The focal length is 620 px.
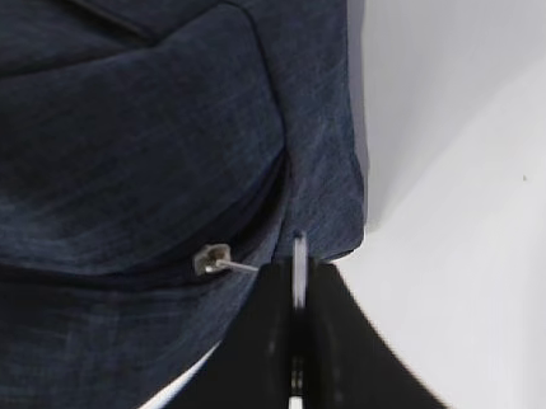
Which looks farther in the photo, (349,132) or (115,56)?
(349,132)

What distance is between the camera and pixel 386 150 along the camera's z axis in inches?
10.81

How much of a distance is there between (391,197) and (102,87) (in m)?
0.169

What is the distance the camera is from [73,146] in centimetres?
13.3

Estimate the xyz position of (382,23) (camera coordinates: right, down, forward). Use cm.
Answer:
(4.6, -7.7, 25.9)

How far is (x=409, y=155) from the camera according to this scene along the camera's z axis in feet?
0.889

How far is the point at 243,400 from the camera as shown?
7.6 centimetres

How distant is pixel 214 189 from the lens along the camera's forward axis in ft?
0.527

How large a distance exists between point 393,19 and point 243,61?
0.108m

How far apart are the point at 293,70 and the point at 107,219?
0.283 feet

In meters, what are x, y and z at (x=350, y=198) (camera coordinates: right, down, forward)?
(0.034, -0.002, 0.268)

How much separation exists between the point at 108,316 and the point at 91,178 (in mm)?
35

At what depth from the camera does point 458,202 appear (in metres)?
0.268

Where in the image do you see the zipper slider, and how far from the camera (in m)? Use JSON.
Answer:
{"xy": [211, 259], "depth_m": 0.159}

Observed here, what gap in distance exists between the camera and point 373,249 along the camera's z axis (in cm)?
29.1

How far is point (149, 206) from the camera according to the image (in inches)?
5.75

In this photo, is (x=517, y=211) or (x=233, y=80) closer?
(x=233, y=80)

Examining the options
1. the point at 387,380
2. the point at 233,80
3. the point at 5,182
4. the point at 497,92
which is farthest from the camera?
the point at 497,92
